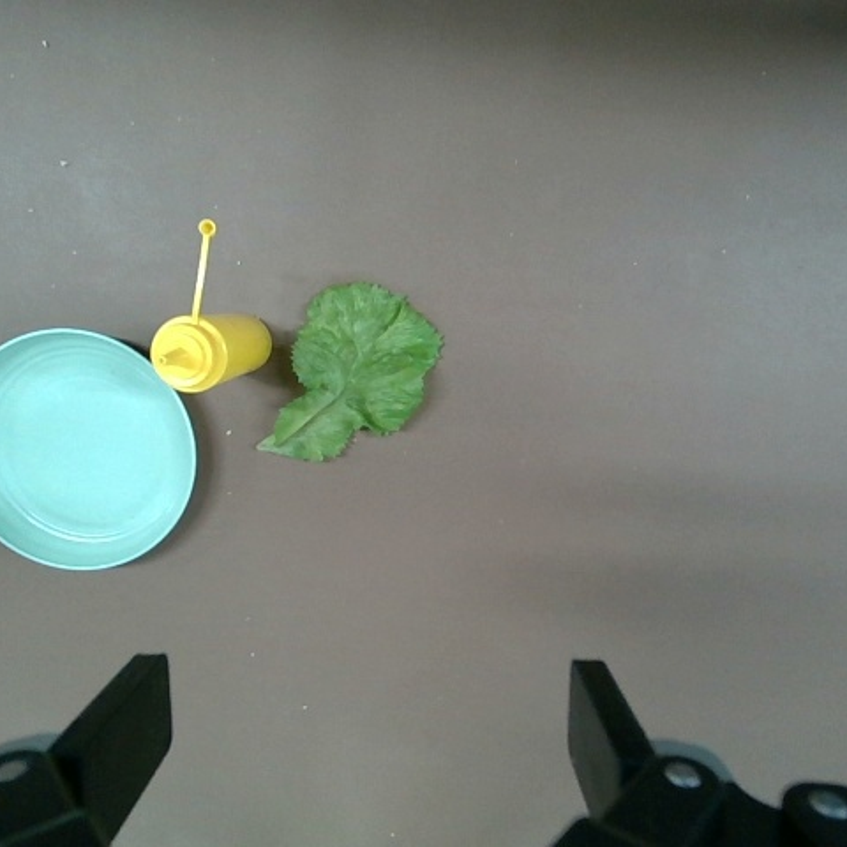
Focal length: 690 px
1. If some code reports x(the leaf) > x(the yellow squeeze bottle located at 198,352) for this photo, which way across the image, left or right, does its x-axis run?
1. right
2. left
1. right
2. If the arm must approach the yellow squeeze bottle located at 198,352 from the side without crossing over the leaf in the image, should it come from the left or right?
1. right
2. left
2. left
